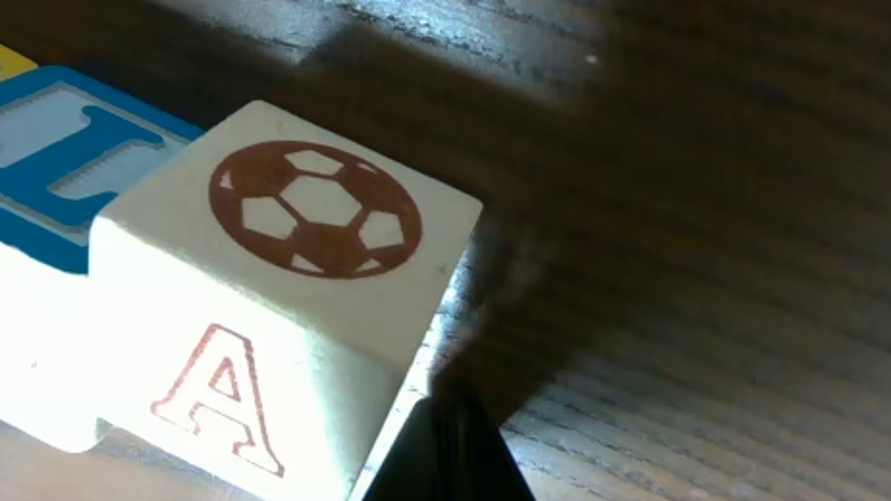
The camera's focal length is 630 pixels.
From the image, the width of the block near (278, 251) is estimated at 31 millimeters.
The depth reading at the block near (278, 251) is 61 millimeters.
